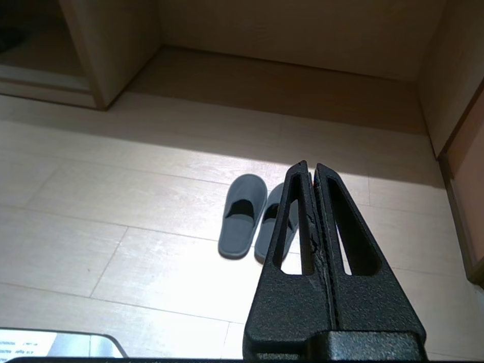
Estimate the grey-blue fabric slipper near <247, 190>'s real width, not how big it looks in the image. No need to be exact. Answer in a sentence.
Width-wise, the grey-blue fabric slipper near <247, 190> comes in at 10 cm.

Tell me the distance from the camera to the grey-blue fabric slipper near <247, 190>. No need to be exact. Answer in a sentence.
From where the picture was taken, the grey-blue fabric slipper near <247, 190> is about 90 cm away.

